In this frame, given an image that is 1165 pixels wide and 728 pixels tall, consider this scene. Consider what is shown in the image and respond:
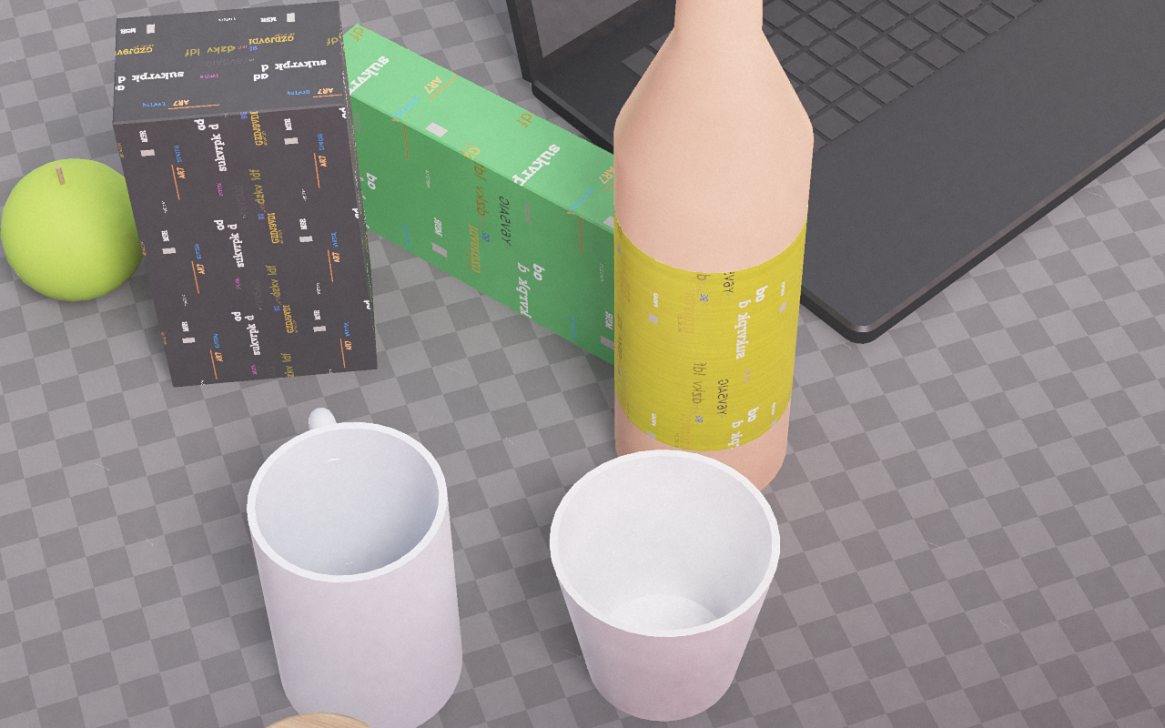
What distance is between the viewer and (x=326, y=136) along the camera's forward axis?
934 mm

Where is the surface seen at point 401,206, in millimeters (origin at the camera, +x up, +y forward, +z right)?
(73, 1072, -84)

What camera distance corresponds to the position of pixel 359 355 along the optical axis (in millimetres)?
1038

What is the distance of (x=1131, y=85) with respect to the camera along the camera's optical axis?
1145 millimetres

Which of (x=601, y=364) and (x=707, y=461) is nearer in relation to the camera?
(x=707, y=461)

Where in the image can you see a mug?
(351, 526)

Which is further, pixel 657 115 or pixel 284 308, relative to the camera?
pixel 284 308

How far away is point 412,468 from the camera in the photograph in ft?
2.921

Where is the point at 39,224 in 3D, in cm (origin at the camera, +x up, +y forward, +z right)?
(6.3, 103.3, -24.3)

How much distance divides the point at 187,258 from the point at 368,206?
0.133 m

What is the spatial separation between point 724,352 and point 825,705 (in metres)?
0.149

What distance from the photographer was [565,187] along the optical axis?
998 mm

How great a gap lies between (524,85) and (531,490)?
0.257 meters

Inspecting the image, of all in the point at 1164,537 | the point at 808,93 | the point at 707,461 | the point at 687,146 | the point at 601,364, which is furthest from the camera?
the point at 808,93

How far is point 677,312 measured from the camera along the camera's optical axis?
2.957ft

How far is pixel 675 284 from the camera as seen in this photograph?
2.918ft

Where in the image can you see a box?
(485, 190)

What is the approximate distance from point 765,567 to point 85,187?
0.368 m

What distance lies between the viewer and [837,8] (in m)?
1.184
